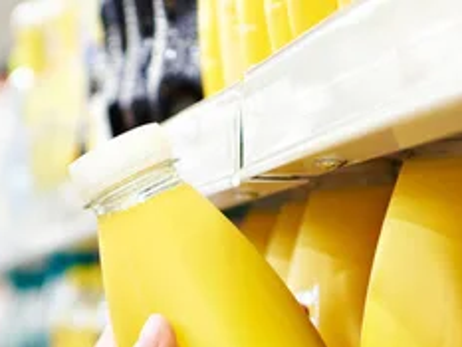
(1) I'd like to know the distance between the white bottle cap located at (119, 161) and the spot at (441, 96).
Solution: 16.4 centimeters.
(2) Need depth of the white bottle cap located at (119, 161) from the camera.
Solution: 65.6 centimeters.
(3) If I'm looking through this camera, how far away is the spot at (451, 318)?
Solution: 59.3 centimeters.
